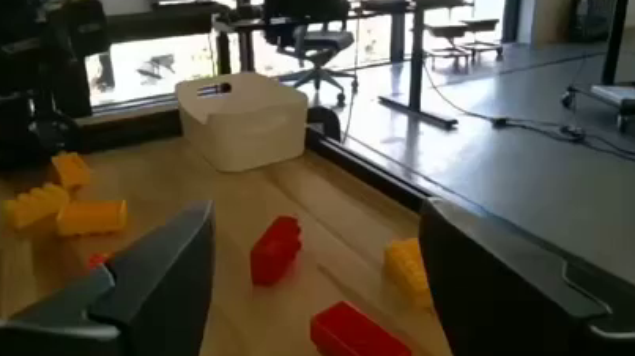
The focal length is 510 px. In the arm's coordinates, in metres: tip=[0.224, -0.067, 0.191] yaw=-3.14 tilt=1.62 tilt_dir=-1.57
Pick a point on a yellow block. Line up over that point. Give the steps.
Yellow block: pixel (404, 262)
Spot straight below the gripper: below the picture
Gap right in the picture ~ 0.087 m
Gap up in the picture ~ 0.269 m
Picture right, in the arm's axes = (cos(yaw), sin(yaw)) = (cos(-3.14), sin(-3.14)) = (-1.000, -0.002)
Picture up, in the arm's axes = (-sin(yaw), cos(yaw)) = (0.002, -1.000)
Move = gap right * picture right + gap up * picture up = 0.087 * (-1.000, -0.002) + 0.269 * (0.002, -1.000) = (-0.086, -0.269) m
Goal = tip + move = (0.224, -0.067) + (-0.086, -0.269) = (0.138, -0.336) m
Distance to move = sqrt((-0.086)**2 + (-0.269)**2) = 0.282 m
Lined up already (within 0.02 m)? 0.282 >= 0.02, so no
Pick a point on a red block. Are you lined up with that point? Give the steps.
Red block: pixel (352, 341)
Spot straight below the gripper: below the picture
Gap right in the picture ~ 0.032 m
Gap up in the picture ~ 0.180 m
Picture right, in the arm's axes = (cos(yaw), sin(yaw)) = (cos(-3.14), sin(-3.14)) = (-1.000, -0.002)
Picture up, in the arm's axes = (-sin(yaw), cos(yaw)) = (0.002, -1.000)
Move = gap right * picture right + gap up * picture up = 0.032 * (-1.000, -0.002) + 0.180 * (0.002, -1.000) = (-0.032, -0.180) m
Goal = tip + move = (0.224, -0.067) + (-0.032, -0.180) = (0.192, -0.247) m
Distance to move = sqrt((-0.032)**2 + (-0.180)**2) = 0.183 m
Lined up (within 0.02 m)? 0.183 >= 0.02, so no
